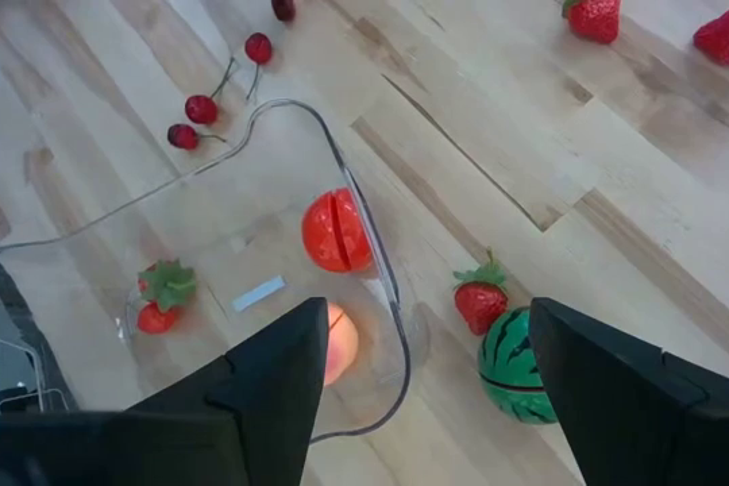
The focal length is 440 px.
After giving the photo a quarter turn to the right, is the gripper below or above the red cherry seen at column 201, row 108? Below
Which direction, right or left, is a sideways-moving arm going if it passes over the red tomato seen at column 334, row 231 before the strawberry seen at column 597, row 24? Right
Scanning the image like a line of English text, which would you come to first, the red tomato seen at column 334, row 231 or the strawberry seen at column 597, row 24? The red tomato
